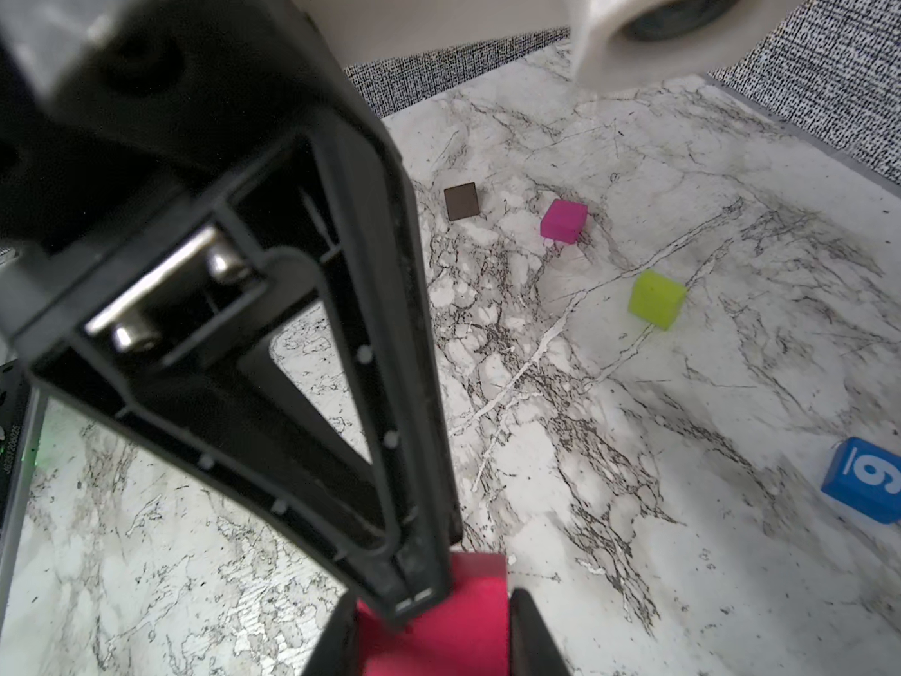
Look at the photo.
Q: To increase the gap between the blue cube located at (870, 481) and the brown tile located at (461, 201) by moving only the blue cube located at (870, 481), do I sweep it left or right in the image?
A: right
Q: If this photo were printed on thin paper and held up to a light, would the blue cube located at (870, 481) look to the right or left of the magenta cube located at (564, 220) when seen from the front?
A: right
Q: Counting pixel columns from the left edge, does the brown tile located at (461, 201) sit in a lower-numbered column than the lime cube located at (658, 297)?
A: yes
